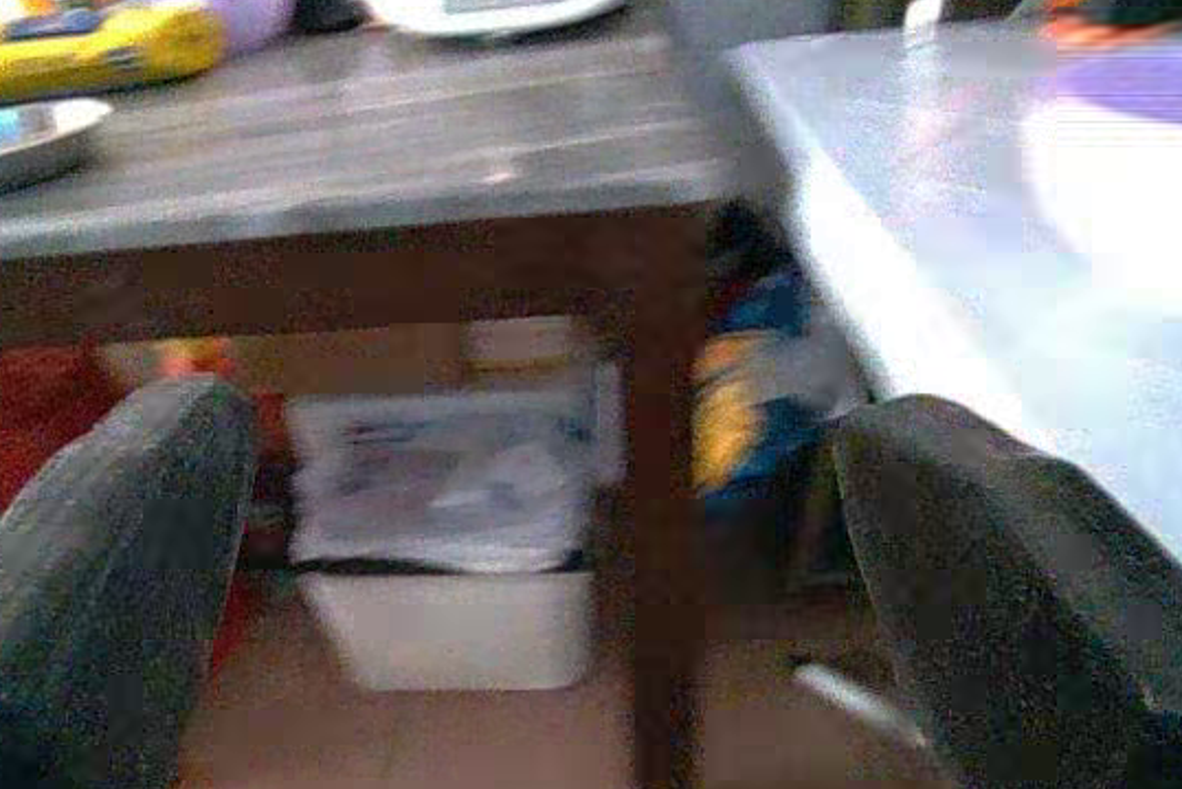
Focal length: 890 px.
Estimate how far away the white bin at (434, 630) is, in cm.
105.5
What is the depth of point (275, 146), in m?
0.617
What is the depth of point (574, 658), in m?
1.049
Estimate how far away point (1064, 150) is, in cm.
30.7
